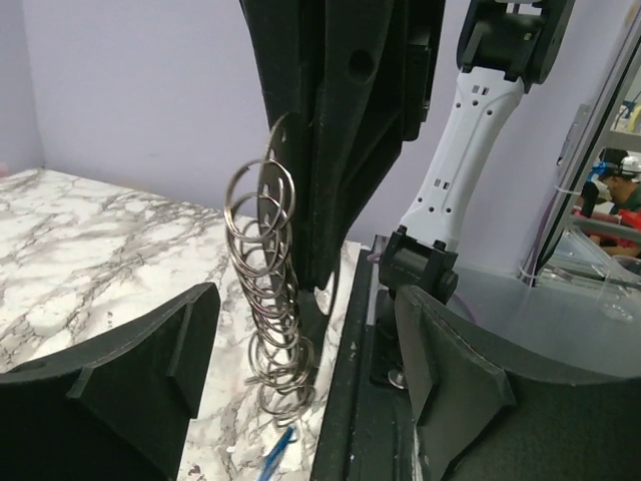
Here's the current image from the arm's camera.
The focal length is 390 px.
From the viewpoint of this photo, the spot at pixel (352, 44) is 12 cm away.
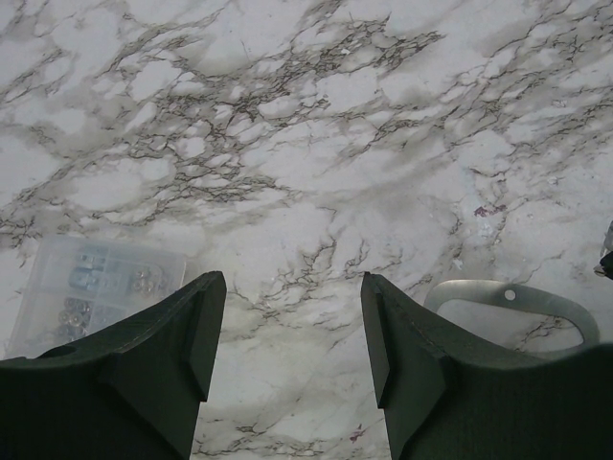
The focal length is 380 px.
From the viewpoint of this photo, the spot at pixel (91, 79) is 41 cm away.
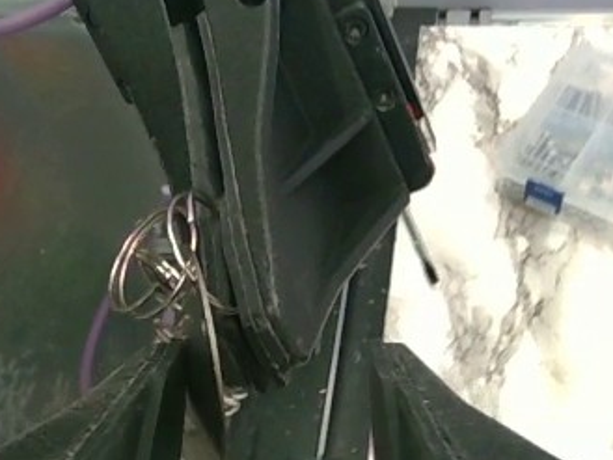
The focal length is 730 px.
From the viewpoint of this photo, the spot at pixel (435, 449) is 9 cm away.
